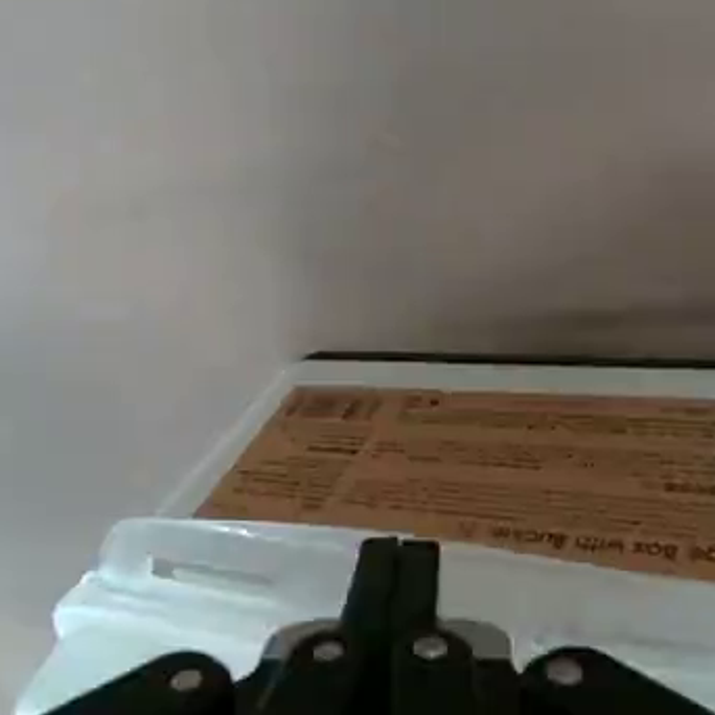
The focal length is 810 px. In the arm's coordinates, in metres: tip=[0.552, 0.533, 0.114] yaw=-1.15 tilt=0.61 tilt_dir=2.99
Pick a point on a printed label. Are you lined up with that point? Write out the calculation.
Printed label: pixel (550, 475)
Going straight down, the gripper lands at: (548, 280)
Error right in the image ≈ 0.017 m
Error up in the image ≈ -0.018 m
Image right, in the arm's axes = (cos(yaw), sin(yaw)) = (cos(-1.15), sin(-1.15)) = (0.408, -0.913)
Image up, in the arm's axes = (-sin(yaw), cos(yaw)) = (0.913, 0.408)
Move = error right × image right + error up × image up = 0.017 × (0.408, -0.913) + (-0.018) × (0.913, 0.408) = (-0.009, -0.023) m
Target = tip + move = (0.552, 0.533) + (-0.009, -0.023) = (0.543, 0.510) m
Distance to move = √((-0.009)² + (-0.023)²) = 0.025 m
Lined up (within 0.02 m)? 0.025 ≥ 0.02, so no
